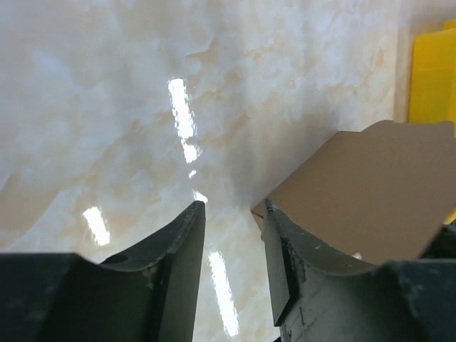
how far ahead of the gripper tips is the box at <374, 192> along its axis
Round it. ~3 cm
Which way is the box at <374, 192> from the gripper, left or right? right
